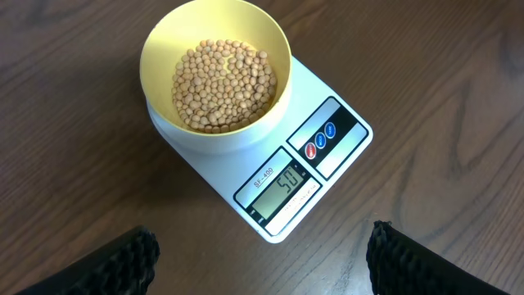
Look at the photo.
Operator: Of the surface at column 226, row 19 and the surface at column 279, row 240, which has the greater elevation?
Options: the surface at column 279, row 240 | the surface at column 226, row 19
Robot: the surface at column 226, row 19
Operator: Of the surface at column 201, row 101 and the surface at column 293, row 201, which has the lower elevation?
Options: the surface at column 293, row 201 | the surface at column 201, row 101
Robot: the surface at column 293, row 201
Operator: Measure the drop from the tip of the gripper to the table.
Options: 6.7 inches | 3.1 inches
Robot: 6.7 inches
